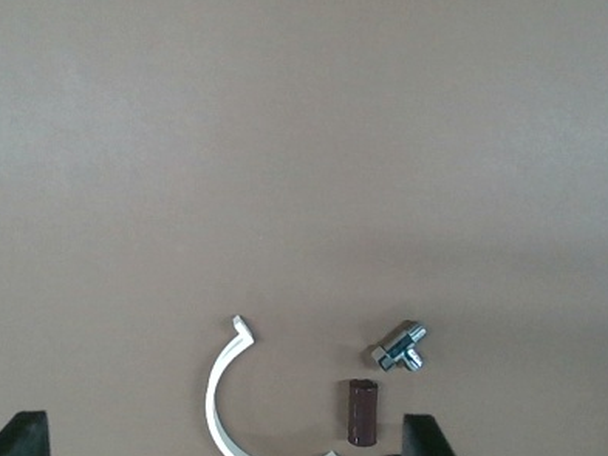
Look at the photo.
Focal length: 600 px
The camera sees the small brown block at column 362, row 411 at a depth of 60.4 centimeters.
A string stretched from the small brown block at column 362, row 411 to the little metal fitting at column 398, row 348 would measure 7.2 centimeters.
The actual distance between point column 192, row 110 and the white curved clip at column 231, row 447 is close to 34.1 centimeters.
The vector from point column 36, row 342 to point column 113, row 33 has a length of 31.9 centimeters.
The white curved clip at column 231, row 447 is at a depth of 60.5 centimeters.
